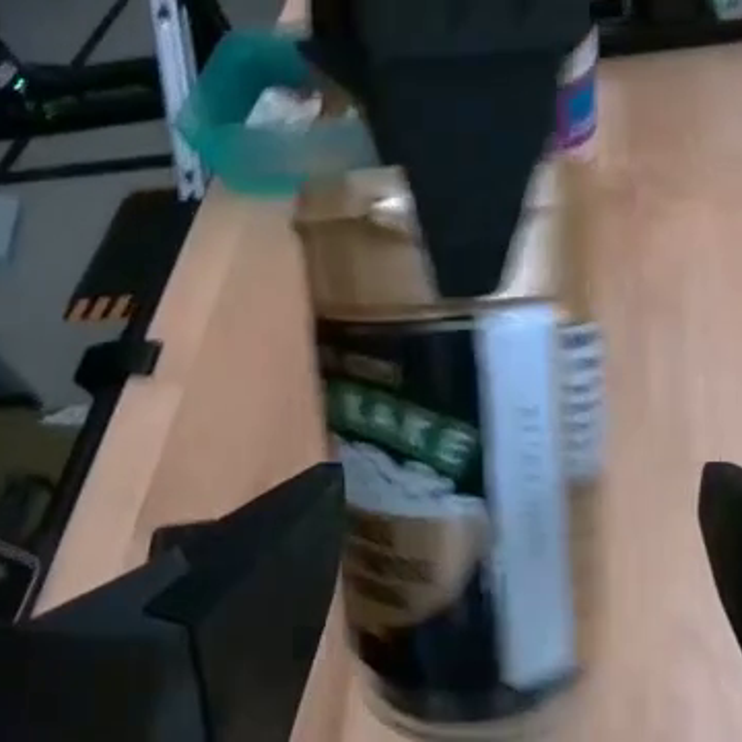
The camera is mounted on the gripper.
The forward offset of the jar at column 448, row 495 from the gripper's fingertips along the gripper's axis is 8 mm.
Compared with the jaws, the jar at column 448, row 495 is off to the left.
